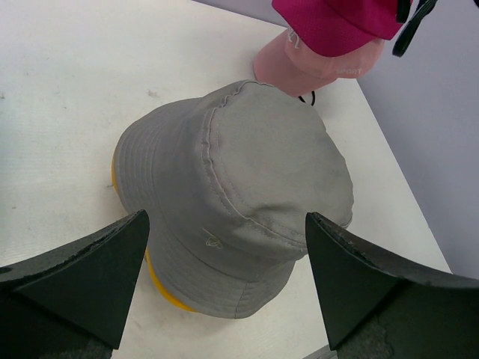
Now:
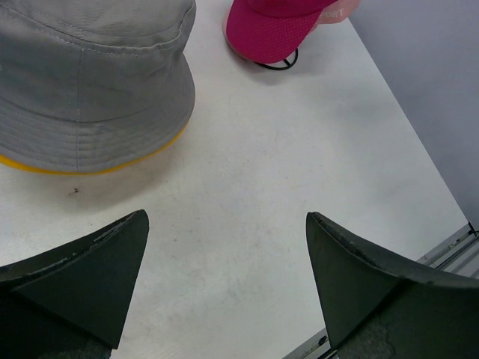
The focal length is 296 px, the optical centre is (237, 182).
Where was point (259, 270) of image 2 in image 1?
hidden
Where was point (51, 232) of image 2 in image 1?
[87, 217]
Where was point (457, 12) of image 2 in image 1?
[449, 88]
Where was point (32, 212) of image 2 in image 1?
[73, 196]
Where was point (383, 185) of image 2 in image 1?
[378, 226]
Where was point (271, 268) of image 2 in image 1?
hidden
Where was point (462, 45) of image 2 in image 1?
[452, 115]
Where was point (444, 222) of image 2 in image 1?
hidden
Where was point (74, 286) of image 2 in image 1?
on the gripper
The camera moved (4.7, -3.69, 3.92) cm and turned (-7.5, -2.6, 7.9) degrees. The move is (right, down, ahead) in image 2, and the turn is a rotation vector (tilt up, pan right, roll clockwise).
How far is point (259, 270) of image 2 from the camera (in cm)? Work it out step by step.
Match in image 1: hidden, so can't triangulate
Estimated depth ≈ 40.4 cm
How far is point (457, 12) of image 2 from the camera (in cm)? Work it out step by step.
Match in image 1: (449, 88)
Lens distortion: small
Without the rotation = (449, 88) rotated by (7.5, 2.6, -7.9) degrees = (464, 6)
Shift in x = 464 − 457 = 7 px, too small to triangulate
Estimated depth ≈ 61.4 cm
